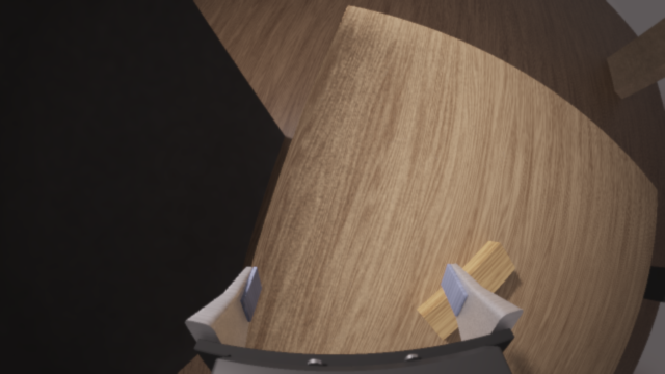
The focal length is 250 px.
depth of the spot at (500, 50) relative to the spot at (329, 329), how much more
In cm, please. Answer in a sentence.
=> Measured from the camera, the spot at (500, 50) sits behind the spot at (329, 329) by 95.3 cm.
How far is the block located at (484, 271) from me, looking through this camera, in cm? Answer in a sentence.
=> Along the camera's viewing axis, the block located at (484, 271) is 20.3 cm out.
Depth reading at the spot at (604, 230), in cm? Answer in a sentence.
=> From the viewpoint of this photo, the spot at (604, 230) is 21.9 cm away.
How far is the spot at (245, 9) from me, looking through this camera, in cm? Answer in a sentence.
=> The distance from the camera to the spot at (245, 9) is 125.8 cm.
Camera-wise, the spot at (346, 226) or the spot at (200, 295), which is closer? Answer in a sentence.
=> The spot at (346, 226) and the spot at (200, 295) differ in depth, and the closer of them is the spot at (346, 226).
How far away does the spot at (473, 188) sit from the point where this was shot, in cm? Answer in a sentence.
=> From the lens, the spot at (473, 188) is about 23.6 cm away.
Taking depth into account, what's the distance between the spot at (200, 295) and the block located at (484, 271), in cm? Answer in a sentence.
=> Going straight from the spot at (200, 295) to the block located at (484, 271) covers 82.4 cm.
